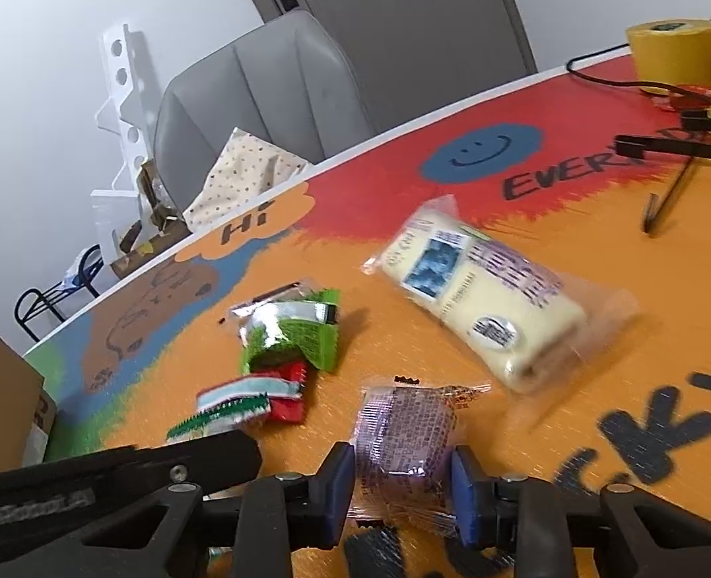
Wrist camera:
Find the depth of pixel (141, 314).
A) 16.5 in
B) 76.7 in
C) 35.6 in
A
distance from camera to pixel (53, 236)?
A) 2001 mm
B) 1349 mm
A
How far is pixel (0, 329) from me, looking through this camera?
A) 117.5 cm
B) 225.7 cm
B
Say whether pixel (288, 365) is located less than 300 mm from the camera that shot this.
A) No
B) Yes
B
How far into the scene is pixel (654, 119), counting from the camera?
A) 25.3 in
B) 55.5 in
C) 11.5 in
C
